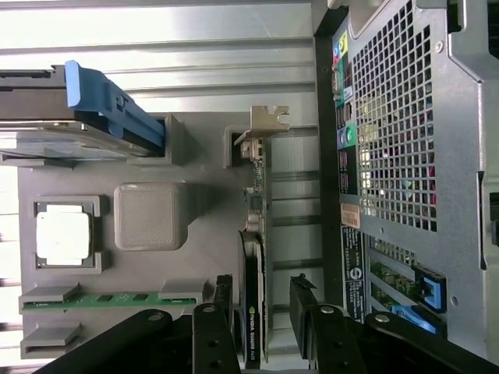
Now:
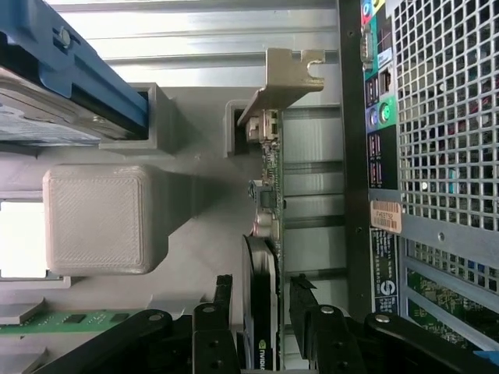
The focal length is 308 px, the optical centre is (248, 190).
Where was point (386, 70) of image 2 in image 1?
[349, 102]
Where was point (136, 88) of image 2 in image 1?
[155, 117]
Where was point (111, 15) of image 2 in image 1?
[131, 54]
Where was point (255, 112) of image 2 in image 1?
[246, 139]
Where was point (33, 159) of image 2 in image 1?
[70, 170]
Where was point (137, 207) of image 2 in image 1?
[171, 210]
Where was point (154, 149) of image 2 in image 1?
[169, 163]
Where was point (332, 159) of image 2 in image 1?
[311, 169]
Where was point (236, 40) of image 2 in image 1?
[233, 73]
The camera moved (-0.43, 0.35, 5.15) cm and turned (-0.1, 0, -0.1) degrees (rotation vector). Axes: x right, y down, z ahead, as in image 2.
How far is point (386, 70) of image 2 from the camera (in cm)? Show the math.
Same point in image 1: (349, 102)
Lens distortion: small
With the camera's turn undone = (349, 102) rotated by (0.1, 0, 0.1) degrees = (349, 102)
Shift in x = 349 - 386 = -37 px
Pixels from centre = 349 - 248 = 101 px
Depth = (focal length * move right - pixels from centre * move ahead) / shift = (308 * (-0.43) - 101 * 5.15) / (-37) = (-132.44 - 520.15) / (-37) = -652.59 / (-37) = 17.6 cm
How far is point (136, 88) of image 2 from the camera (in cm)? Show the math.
Same point in image 1: (155, 117)
Lens distortion: small
With the camera's turn undone = (155, 117) rotated by (0.1, 0, 0.1) degrees = (155, 116)
Shift in y = 116 - 88 = 28 px
Pixels from centre = 116 - 190 = -74 px
Depth = (focal length * move down - pixels from centre * move ahead) / shift = (308 * 0.35 - (-74) * 5.15) / 28 = (107.8 - (-381.1)) / 28 = 488.9 / 28 = 17.5 cm
